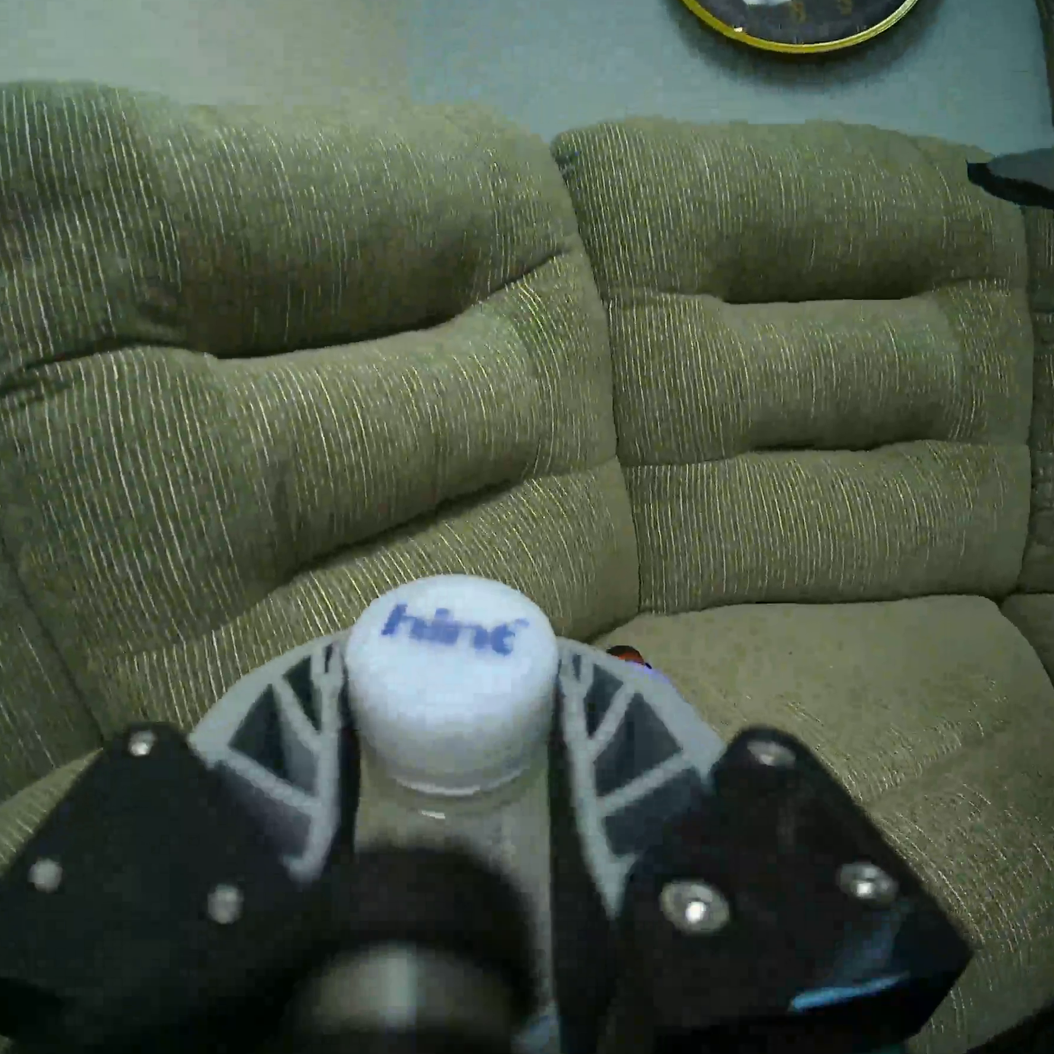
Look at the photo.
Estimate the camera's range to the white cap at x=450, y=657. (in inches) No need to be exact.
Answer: 4 inches
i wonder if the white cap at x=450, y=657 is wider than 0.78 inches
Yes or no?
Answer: yes
